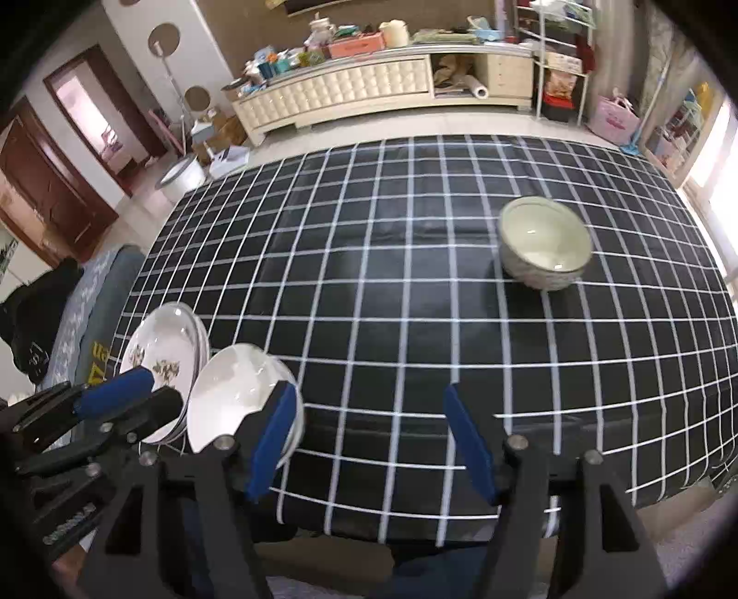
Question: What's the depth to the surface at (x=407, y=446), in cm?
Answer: Approximately 21.7 cm

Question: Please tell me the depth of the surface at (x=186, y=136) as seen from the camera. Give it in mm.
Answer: Approximately 1394 mm

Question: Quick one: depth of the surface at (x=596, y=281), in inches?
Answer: Approximately 9.3 in

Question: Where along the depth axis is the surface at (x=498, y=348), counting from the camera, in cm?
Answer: Approximately 23.6 cm

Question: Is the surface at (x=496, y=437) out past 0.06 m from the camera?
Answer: Yes

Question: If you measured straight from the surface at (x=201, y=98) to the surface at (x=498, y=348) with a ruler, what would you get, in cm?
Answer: Approximately 225.7 cm

